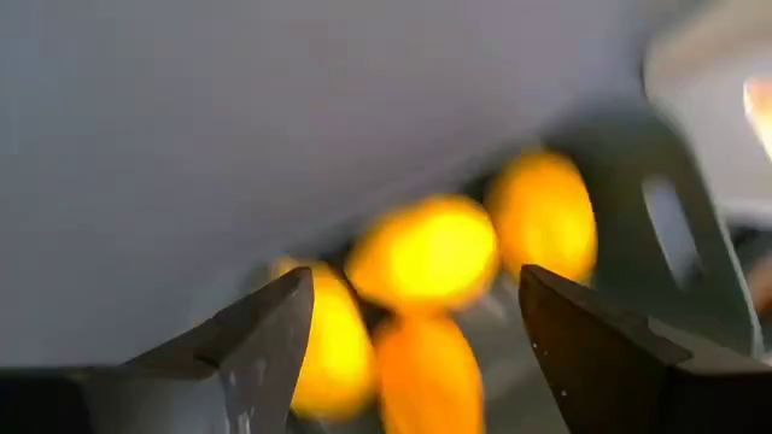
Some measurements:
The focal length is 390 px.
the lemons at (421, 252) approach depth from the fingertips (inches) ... 2
